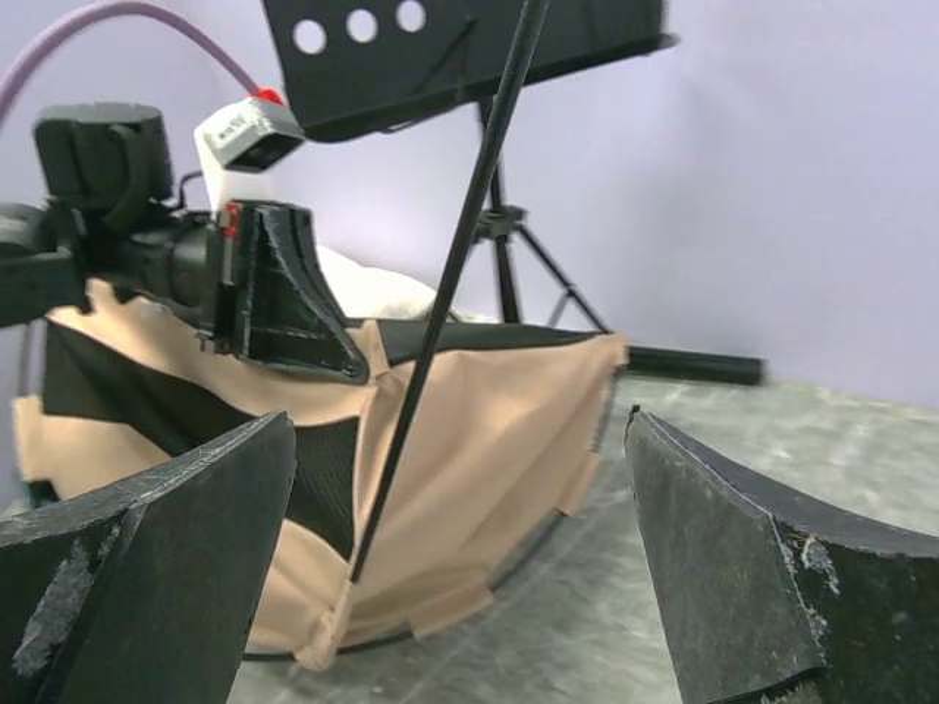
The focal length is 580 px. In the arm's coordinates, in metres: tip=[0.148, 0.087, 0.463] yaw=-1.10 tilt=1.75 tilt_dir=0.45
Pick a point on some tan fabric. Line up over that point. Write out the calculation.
Tan fabric: pixel (496, 453)
Going straight down, the gripper lands: below the picture
Error right in the picture ≈ -0.018 m
Error up in the picture ≈ 0.196 m
Picture right, in the arm's axes = (cos(yaw), sin(yaw)) = (cos(-1.10), sin(-1.10)) = (0.454, -0.891)
Picture up, in the arm's axes = (-sin(yaw), cos(yaw)) = (0.891, 0.454)
Move = error right × picture right + error up × picture up = -0.018 × (0.454, -0.891) + 0.196 × (0.891, 0.454) = (0.166, 0.105) m
Goal = tip + move = (0.148, 0.087) + (0.166, 0.105) = (0.314, 0.192) m
Length of the move = √(0.166² + 0.105²) = 0.196 m
Already lined up (within 0.02 m)? 0.196 ≥ 0.02, so no
